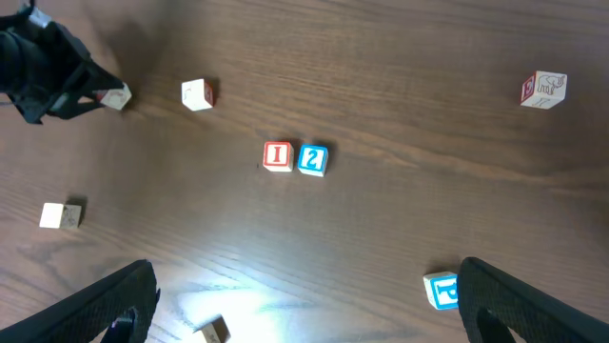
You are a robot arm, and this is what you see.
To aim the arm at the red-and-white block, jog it 26.1 centimeters to the right and 1.2 centimeters up.
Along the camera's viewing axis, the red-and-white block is 33.4 centimeters out.
